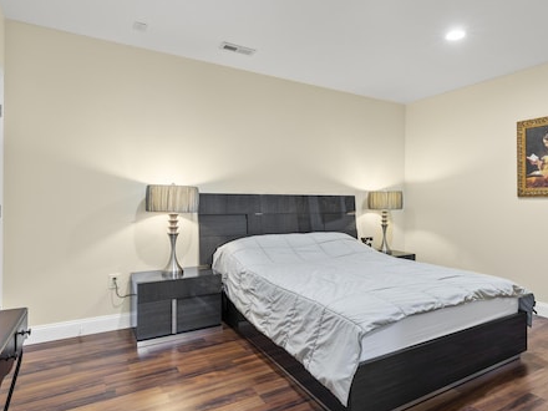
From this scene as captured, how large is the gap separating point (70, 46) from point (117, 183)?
46.8 inches

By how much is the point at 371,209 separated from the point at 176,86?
2.74 m

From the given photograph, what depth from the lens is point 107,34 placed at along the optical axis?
330 cm

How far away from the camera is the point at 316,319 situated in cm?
209

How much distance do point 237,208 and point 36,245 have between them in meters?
1.69

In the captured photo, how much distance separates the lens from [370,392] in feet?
6.06

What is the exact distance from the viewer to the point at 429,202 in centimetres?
468

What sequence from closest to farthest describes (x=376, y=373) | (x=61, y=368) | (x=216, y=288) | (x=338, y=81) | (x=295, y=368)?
(x=376, y=373) < (x=295, y=368) < (x=61, y=368) < (x=216, y=288) < (x=338, y=81)

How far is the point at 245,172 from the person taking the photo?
4017mm

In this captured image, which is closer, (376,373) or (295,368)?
(376,373)

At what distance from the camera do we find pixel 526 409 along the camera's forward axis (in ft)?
6.39

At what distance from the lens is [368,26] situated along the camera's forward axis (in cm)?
289

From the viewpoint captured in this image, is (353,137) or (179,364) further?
(353,137)

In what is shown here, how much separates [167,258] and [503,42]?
3602mm

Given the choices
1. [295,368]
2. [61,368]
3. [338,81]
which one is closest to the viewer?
[295,368]

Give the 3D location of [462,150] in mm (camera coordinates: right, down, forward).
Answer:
(2273, -666, 4238)

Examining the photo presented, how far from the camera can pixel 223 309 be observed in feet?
12.1

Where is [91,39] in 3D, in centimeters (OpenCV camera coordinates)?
(-154, -143, 338)

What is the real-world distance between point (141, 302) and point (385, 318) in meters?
2.02

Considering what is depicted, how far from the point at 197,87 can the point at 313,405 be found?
3.00m

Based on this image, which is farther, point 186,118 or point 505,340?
point 186,118

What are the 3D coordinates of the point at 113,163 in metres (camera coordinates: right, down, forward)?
(-1.39, -0.37, 3.46)

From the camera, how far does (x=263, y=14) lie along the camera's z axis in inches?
110
